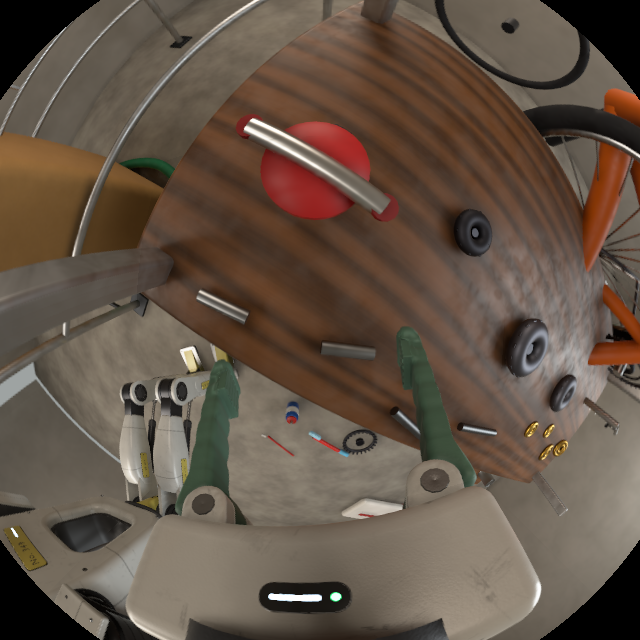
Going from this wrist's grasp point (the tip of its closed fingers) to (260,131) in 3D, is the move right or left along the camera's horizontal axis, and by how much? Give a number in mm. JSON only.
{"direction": "left", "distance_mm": 40}

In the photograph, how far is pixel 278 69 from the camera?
0.625ft

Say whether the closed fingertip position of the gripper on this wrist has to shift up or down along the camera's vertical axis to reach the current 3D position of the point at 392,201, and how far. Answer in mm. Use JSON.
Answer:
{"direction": "up", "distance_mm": 120}

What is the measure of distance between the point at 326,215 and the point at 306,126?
7.9 cm

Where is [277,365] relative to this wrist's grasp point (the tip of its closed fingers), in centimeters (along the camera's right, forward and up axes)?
(-5.6, 15.0, -3.2)

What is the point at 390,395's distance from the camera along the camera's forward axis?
1.140ft

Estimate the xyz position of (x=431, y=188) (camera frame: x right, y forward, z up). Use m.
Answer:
(0.150, 0.255, 0.177)

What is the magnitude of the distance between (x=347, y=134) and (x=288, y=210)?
8.2 cm

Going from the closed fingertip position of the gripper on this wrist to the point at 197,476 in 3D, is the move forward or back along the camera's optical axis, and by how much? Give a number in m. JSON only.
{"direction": "back", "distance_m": 0.104}

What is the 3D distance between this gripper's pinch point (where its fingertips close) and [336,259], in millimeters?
155

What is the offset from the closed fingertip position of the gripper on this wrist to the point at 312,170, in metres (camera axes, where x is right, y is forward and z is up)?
(-0.001, -0.029, 0.140)

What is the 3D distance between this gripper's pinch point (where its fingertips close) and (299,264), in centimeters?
15.0

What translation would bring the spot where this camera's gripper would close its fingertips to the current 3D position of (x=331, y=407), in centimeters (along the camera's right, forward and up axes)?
(2.2, 17.6, -10.5)

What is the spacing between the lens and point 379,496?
1640 mm

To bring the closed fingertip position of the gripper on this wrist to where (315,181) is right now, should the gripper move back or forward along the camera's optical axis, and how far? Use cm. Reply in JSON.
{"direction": "back", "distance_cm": 2.2}

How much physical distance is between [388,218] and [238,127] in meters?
0.138

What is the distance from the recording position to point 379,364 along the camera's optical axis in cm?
32.9

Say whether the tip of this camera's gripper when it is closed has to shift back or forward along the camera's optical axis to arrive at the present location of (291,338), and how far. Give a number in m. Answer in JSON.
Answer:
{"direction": "forward", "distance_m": 0.138}

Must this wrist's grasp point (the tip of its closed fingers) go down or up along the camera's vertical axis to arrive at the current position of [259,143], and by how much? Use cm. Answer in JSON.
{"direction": "up", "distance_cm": 16.6}

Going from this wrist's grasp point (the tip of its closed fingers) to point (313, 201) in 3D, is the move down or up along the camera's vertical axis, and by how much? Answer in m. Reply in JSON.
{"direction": "up", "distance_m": 0.121}
